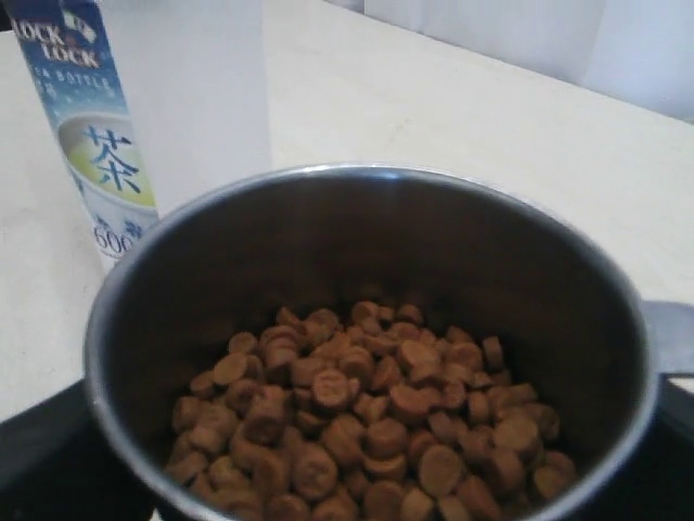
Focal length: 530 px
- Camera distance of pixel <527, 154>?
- Roughly 13.6 inches
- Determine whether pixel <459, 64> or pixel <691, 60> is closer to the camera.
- Pixel <691, 60>
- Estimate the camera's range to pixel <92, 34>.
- Roughly 5.7 inches
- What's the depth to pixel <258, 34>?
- Roughly 7.1 inches
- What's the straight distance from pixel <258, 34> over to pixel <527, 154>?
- Roughly 8.7 inches
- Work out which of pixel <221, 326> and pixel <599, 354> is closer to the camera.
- Pixel <599, 354>
